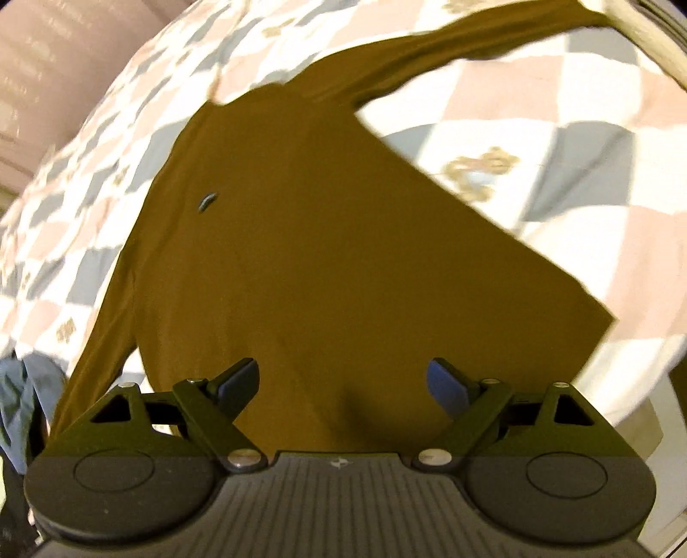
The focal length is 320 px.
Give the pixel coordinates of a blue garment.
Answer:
(26, 386)

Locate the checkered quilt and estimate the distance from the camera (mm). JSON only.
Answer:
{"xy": [580, 150], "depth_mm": 232}

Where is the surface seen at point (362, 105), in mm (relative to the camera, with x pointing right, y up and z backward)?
(23, 215, -322)

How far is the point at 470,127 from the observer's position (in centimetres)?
26.4

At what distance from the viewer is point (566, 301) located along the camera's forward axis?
0.191m

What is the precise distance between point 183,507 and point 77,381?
0.532 m

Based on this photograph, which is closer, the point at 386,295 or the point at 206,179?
the point at 386,295

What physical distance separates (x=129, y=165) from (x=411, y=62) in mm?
568

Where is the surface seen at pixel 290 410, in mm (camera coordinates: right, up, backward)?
(-46, -103, -262)

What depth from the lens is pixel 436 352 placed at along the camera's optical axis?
0.228m

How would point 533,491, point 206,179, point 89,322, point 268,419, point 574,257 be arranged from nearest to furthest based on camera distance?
point 533,491
point 574,257
point 268,419
point 206,179
point 89,322

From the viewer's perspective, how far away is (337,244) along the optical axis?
0.283 metres

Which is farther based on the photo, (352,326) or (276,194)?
(276,194)

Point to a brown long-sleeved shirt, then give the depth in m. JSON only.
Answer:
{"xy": [322, 236], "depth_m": 0.290}

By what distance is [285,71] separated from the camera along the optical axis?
39.9 cm

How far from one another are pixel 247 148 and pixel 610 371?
17.57 inches

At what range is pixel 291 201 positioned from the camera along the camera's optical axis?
0.314 metres

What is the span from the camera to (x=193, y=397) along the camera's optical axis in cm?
8.1

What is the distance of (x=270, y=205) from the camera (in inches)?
12.78

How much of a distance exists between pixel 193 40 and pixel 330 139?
2.210ft
